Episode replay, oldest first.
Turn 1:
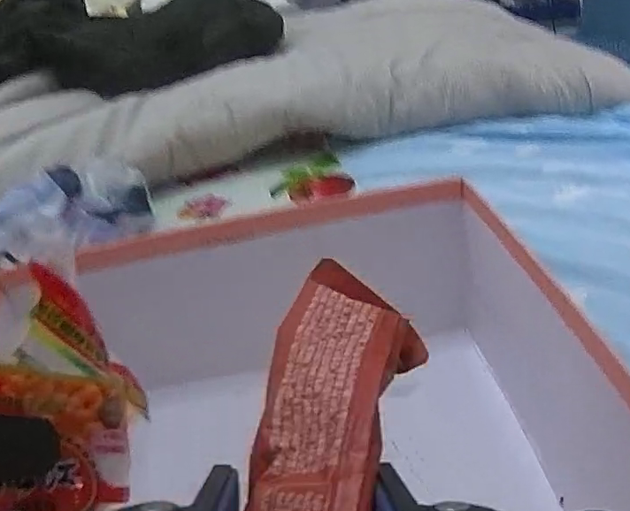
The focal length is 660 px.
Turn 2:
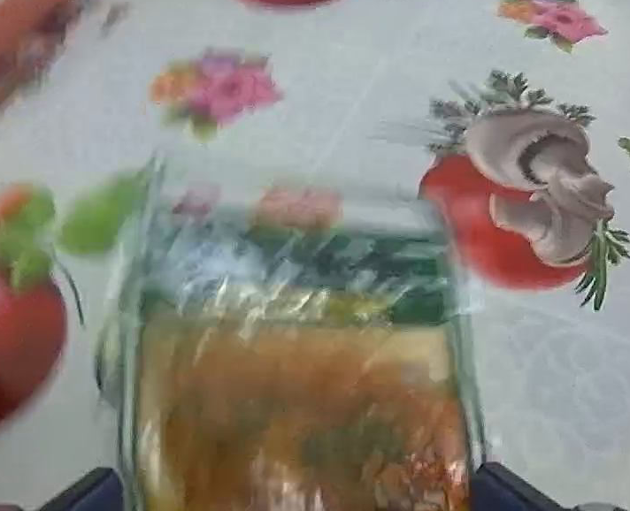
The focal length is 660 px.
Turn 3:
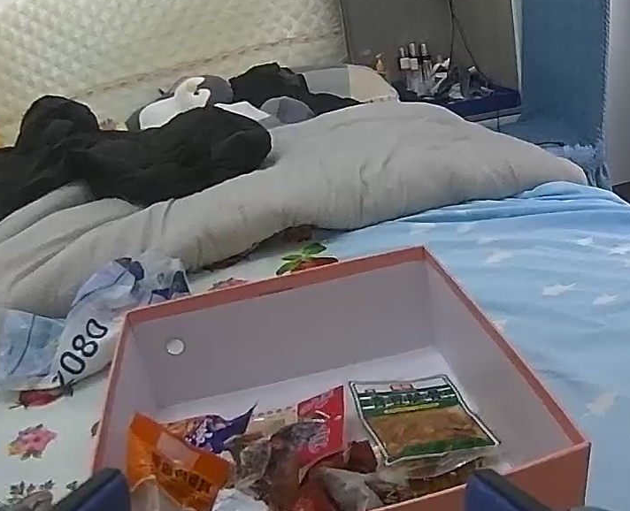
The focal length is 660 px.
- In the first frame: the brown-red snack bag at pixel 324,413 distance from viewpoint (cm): 12.6
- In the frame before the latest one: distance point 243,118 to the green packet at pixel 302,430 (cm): 15.3
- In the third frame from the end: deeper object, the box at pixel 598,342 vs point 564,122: point 564,122
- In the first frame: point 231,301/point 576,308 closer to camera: point 576,308
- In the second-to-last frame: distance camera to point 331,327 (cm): 15.5
